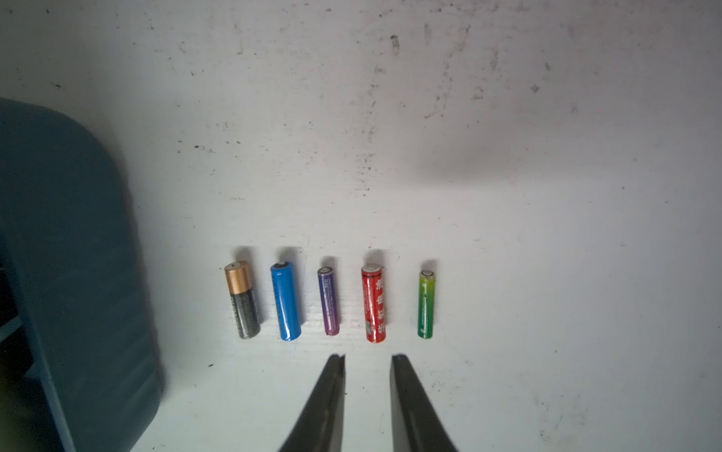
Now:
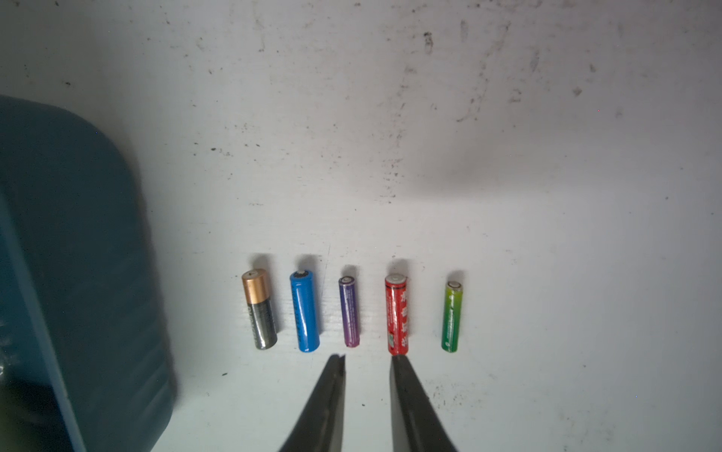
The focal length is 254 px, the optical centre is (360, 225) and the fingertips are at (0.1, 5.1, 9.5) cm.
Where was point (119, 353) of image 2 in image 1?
[105, 342]
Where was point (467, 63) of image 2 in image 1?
[431, 63]
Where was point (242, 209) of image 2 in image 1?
[224, 204]
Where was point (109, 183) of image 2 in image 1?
[96, 179]
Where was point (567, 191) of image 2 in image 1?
[530, 183]
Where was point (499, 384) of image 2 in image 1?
[475, 371]
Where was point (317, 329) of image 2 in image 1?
[298, 319]
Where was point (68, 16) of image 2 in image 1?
[58, 22]
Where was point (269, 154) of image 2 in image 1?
[249, 151]
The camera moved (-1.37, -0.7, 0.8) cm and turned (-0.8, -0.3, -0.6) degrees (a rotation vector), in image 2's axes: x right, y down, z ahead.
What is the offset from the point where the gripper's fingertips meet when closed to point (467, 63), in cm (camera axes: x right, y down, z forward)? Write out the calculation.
In image 1: (431, 63)
Lens distortion: small
Without the rotation = (431, 63) rotated by (0.8, 0.3, 0.6) degrees = (435, 58)
Disparity in x = 435 - 467 = -32 px
Pixels from centre = 435 - 360 = 75 px
Depth = (focal length * move right - pixels from centre * move ahead) / disparity = (254 * (-1.37) - 75 * 0.8) / (-32) = (-347.98 - 60) / (-32) = -407.98 / (-32) = 12.7 cm
Right of the camera ≈ 5.4 cm
Down from the camera ≈ -7.5 cm
From the fingertips = (right, down, depth) - fingertips = (5.4, -7.5, 12.7) - (0.1, 5.1, 9.5) = (5.3, -12.6, 3.2) cm
Would closing now pinch that exact spot? no
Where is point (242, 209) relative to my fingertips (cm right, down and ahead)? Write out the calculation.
In image 1: (224, 204)
Lens distortion: small
Without the rotation = (224, 204) rotated by (0.8, 0.3, 0.6) degrees = (226, 199)
Disparity in x = 226 - 242 = -16 px
Pixels from centre = 226 - 360 = -134 px
Depth = (focal length * move right - pixels from centre * move ahead) / disparity = (254 * (-1.37) - (-134) * 0.8) / (-16) = (-347.98 - (-107.2)) / (-16) = -240.78 / (-16) = 15.0 cm
Right of the camera = (x - centre x) * depth / focal length = (242 - 360) * 15.0 / 254 = -7.0 cm
Down from the camera = (y - centre y) * depth / focal length = (209 - 225) * 15.0 / 254 = -0.9 cm
From the fingertips = (right, down, depth) - fingertips = (-7.0, -0.9, 15.0) - (0.1, 5.1, 9.5) = (-7.1, -6.0, 5.5) cm
Would closing now pinch that exact spot? no
